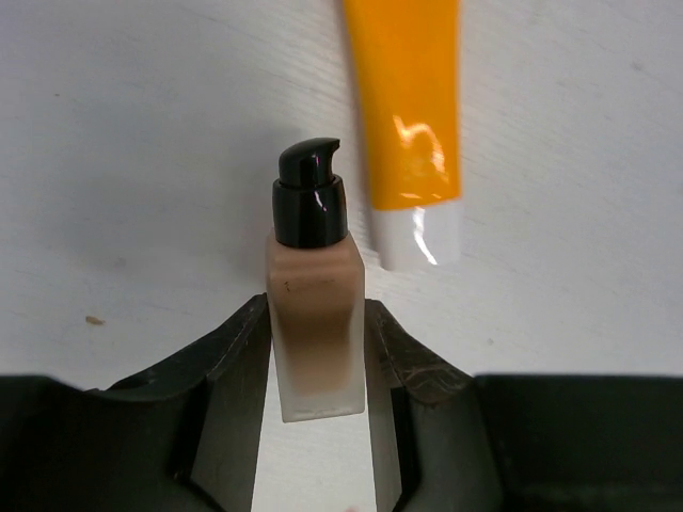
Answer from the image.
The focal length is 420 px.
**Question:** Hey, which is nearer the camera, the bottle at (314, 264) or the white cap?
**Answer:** The bottle sits closer.

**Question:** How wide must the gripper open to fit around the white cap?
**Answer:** Something like 3.6 centimetres.

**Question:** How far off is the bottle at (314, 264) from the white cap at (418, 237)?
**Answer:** Straight line: 6.1 centimetres.

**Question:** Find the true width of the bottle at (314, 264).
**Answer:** About 2.9 centimetres across.

